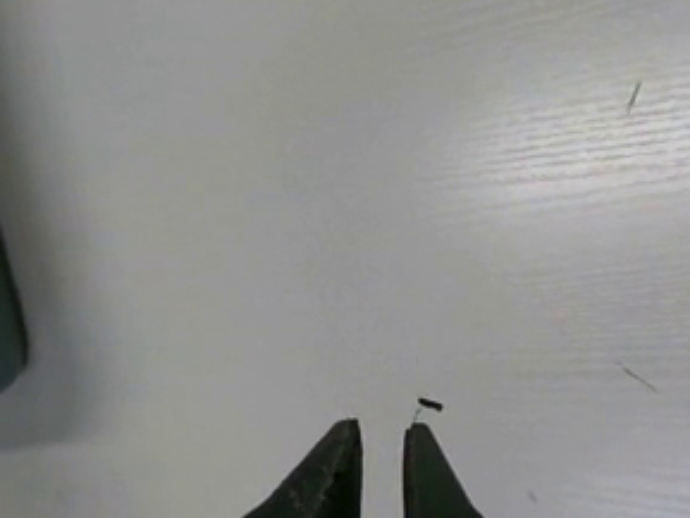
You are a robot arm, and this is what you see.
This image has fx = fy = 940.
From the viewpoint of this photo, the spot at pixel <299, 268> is 0.427 metres away.
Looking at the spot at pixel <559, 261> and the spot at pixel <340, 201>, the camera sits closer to the spot at pixel <559, 261>.
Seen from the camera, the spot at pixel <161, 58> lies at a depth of 0.463 metres.
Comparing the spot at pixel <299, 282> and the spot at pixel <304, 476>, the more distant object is the spot at pixel <299, 282>.
